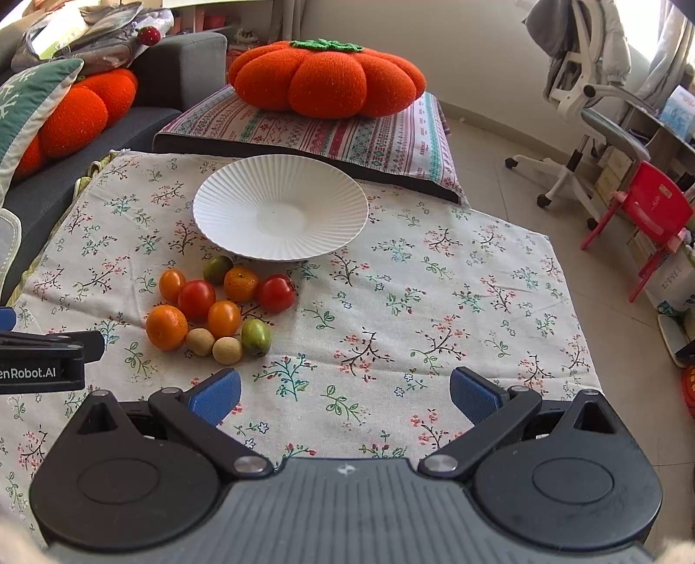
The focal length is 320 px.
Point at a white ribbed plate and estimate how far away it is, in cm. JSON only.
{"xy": [264, 206], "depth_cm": 41.2}
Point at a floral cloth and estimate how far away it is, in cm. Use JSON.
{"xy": [440, 286], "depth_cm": 38.3}
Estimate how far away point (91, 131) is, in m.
0.387
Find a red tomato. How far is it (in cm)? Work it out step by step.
Location: (276, 294)
Endpoints: (267, 277), (284, 310)
Apparent span = √((284 − 267)² + (310 − 277)²) = 37 px
True span ≈ 3.6 cm
Distance = focal length × true span / apparent span = 320 × 3.6 / 37 = 31.1 cm
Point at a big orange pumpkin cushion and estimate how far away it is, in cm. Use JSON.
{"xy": [322, 79], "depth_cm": 40.3}
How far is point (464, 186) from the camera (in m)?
1.240
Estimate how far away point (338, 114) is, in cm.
45.5
